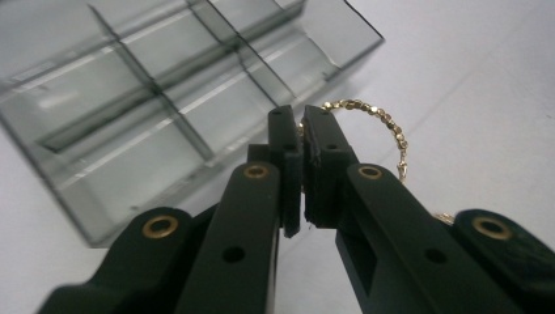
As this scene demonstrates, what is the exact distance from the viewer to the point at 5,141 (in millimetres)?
149

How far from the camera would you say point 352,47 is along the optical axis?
0.649ft

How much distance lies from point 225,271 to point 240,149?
128 mm

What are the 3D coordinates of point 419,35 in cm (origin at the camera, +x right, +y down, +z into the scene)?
(12.1, -10.3, 24.0)

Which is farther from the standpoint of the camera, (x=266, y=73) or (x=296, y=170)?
(x=266, y=73)

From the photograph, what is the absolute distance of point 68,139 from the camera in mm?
155

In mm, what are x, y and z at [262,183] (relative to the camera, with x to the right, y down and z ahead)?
(-4, 7, 75)

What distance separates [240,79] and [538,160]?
0.785 ft

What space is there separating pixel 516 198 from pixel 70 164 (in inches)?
11.49

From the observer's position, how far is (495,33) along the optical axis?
262 millimetres

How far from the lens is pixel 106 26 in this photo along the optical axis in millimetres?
159

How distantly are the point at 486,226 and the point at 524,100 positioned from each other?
0.823ft

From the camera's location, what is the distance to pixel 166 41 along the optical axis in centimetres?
18.8

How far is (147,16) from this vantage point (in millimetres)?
191

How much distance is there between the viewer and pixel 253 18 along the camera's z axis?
0.209m

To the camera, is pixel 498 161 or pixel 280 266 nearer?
pixel 280 266
